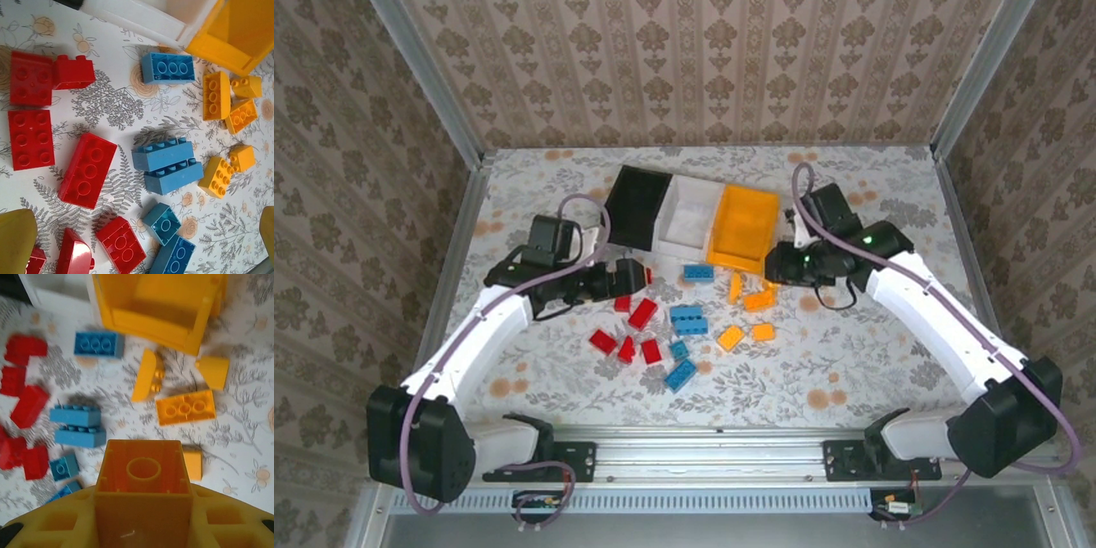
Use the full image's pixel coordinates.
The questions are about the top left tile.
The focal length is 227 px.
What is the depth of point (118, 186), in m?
0.245
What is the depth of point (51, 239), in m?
0.208
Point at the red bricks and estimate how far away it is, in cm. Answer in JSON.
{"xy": [86, 169], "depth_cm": 20.7}
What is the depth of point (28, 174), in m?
0.200
